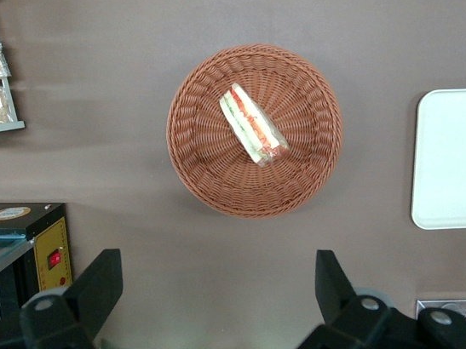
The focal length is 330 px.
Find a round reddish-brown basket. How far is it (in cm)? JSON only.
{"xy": [214, 166], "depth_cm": 60.3}
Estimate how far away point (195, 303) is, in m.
0.67
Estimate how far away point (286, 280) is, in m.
0.66
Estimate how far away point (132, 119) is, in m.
0.60
